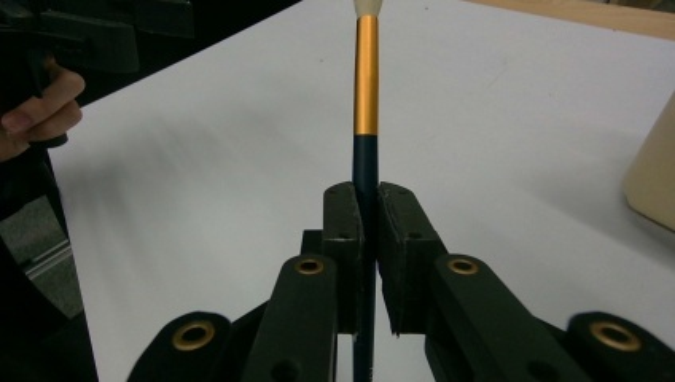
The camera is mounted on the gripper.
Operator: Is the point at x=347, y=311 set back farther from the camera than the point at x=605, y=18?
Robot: No
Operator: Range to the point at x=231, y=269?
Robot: About 23.1 cm
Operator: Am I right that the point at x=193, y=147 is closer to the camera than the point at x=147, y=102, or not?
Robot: Yes
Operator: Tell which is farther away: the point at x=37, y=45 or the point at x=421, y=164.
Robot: The point at x=421, y=164
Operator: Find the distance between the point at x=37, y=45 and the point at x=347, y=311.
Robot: About 20.2 cm
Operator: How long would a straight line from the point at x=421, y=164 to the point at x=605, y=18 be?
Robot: About 30.0 cm
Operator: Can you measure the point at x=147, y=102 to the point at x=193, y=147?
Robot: About 14.4 cm
